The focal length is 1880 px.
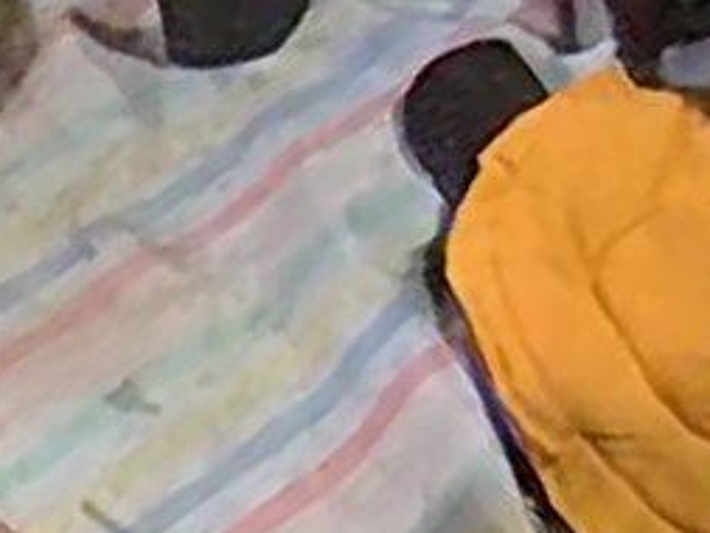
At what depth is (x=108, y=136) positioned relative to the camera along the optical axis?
57.3cm

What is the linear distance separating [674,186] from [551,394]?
91mm

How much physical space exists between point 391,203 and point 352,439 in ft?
0.261

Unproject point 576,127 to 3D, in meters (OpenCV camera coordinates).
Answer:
(0.066, -0.042, 0.565)

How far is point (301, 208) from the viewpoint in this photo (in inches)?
22.07

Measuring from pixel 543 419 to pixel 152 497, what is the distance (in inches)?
4.18

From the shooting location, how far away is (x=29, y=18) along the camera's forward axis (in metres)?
0.588

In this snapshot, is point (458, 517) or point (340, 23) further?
point (340, 23)

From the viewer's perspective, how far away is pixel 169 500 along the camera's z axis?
505mm

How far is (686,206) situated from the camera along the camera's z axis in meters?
0.559

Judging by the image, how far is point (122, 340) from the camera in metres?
0.526

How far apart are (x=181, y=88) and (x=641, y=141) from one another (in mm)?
143

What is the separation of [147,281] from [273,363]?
4.4cm

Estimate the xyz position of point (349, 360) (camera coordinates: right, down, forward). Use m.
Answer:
(-0.002, 0.026, 0.528)

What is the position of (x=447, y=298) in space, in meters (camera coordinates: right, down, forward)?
(0.026, 0.009, 0.525)

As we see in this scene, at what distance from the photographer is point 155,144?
1.899ft

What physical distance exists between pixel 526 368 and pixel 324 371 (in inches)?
2.26

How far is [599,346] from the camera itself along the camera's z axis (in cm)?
52.0

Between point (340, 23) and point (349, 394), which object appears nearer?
point (349, 394)

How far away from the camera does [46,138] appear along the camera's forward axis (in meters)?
0.566
